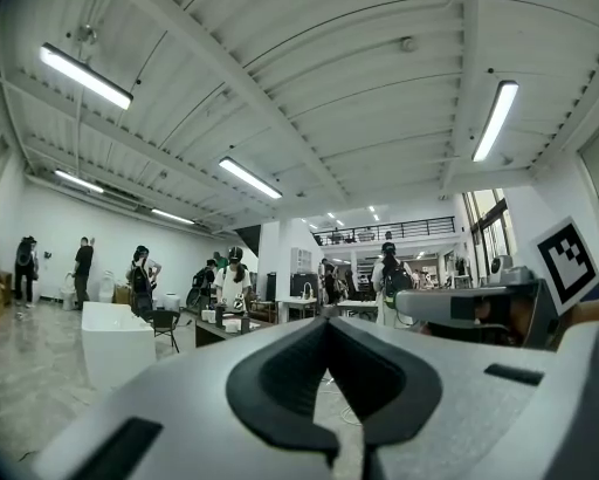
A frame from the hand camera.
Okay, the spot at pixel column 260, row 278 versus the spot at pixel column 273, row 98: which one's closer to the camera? The spot at pixel column 273, row 98.
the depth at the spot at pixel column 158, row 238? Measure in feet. Approximately 13.3 ft.
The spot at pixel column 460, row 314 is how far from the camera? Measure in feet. Approximately 0.3 ft.
